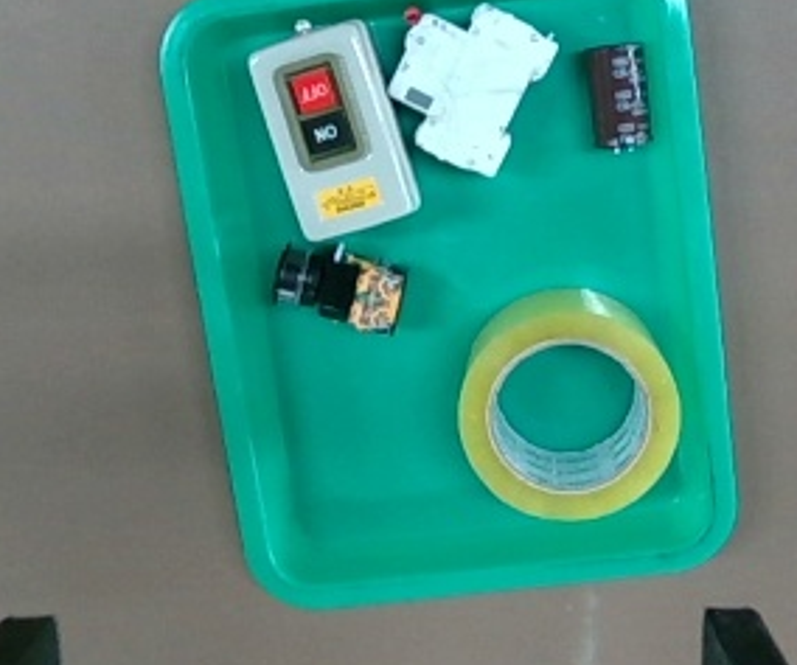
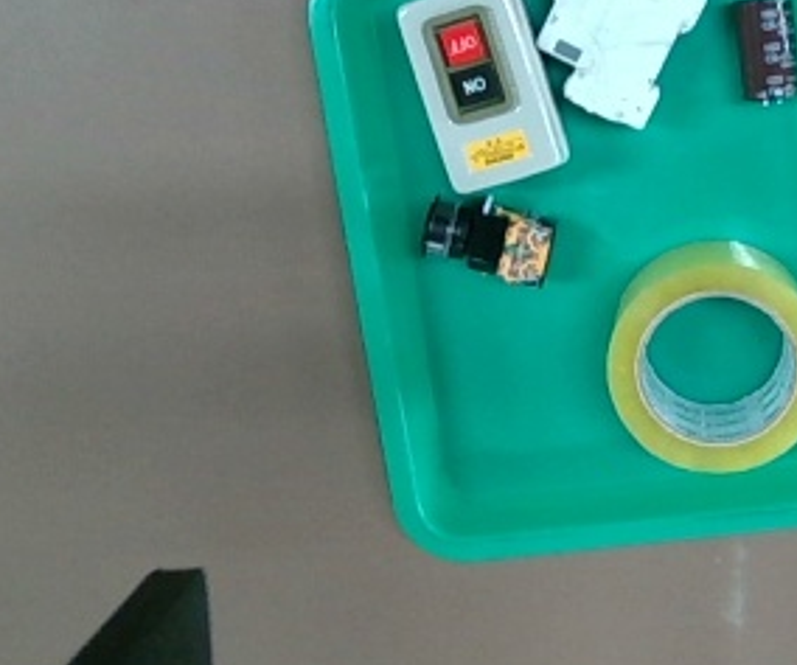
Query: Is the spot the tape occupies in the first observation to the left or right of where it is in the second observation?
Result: Left.
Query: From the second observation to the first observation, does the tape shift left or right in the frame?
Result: Left.
